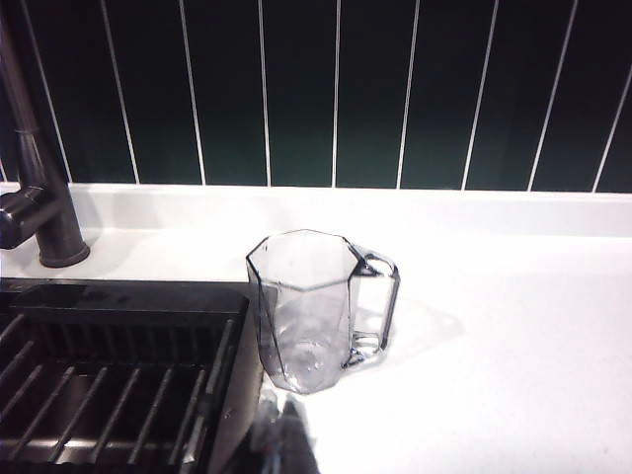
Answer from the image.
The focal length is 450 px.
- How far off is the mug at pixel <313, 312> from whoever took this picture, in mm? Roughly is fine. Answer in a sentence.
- Its depth is about 292mm.
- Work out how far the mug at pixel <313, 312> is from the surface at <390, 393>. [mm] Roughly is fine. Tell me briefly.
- Roughly 100mm.
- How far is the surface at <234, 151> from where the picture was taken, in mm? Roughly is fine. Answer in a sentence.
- I'd say 517mm.
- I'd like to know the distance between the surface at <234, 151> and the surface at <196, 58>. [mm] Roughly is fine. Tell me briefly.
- Looks like 104mm.
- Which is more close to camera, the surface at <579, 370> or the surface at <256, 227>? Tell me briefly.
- Looks like the surface at <579, 370>.
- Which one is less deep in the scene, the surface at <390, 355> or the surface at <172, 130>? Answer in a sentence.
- That's the surface at <390, 355>.
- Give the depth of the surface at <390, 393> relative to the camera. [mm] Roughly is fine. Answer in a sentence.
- I'd say 337mm.
